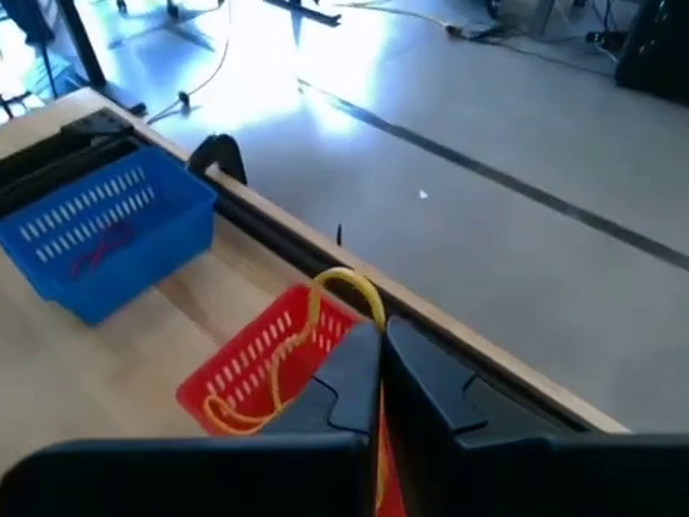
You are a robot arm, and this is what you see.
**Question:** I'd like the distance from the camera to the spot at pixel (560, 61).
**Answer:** 102.7 inches.

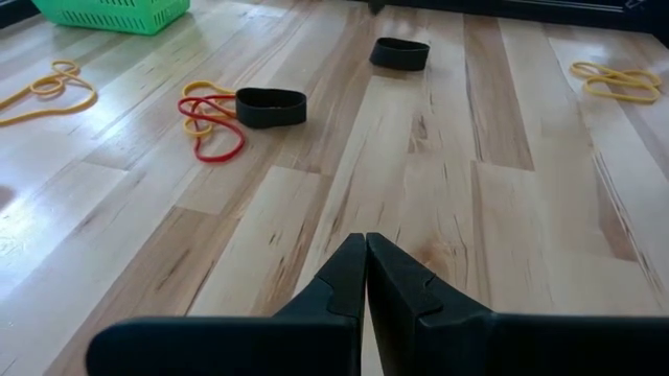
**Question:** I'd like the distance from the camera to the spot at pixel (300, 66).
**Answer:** 12.9 inches.

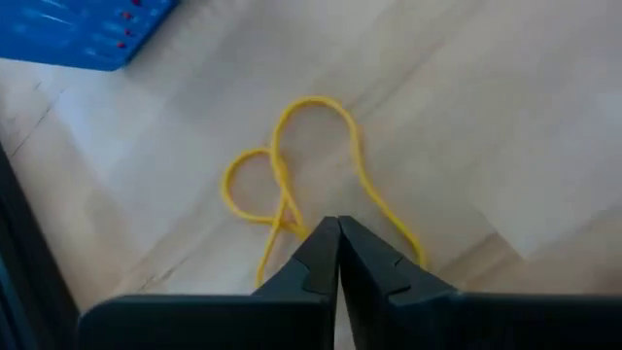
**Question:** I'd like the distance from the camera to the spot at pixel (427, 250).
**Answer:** 3.9 inches.

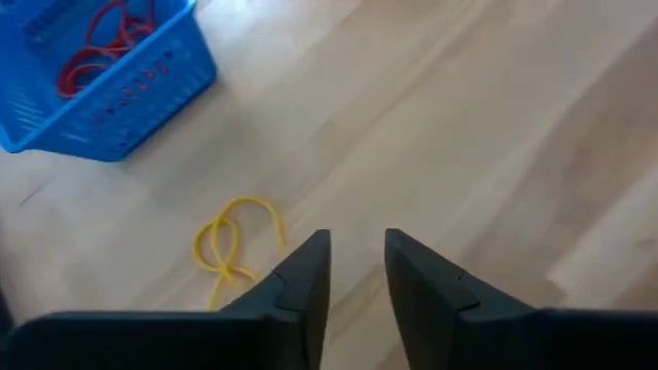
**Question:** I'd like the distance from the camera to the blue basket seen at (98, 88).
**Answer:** 6.2 inches.

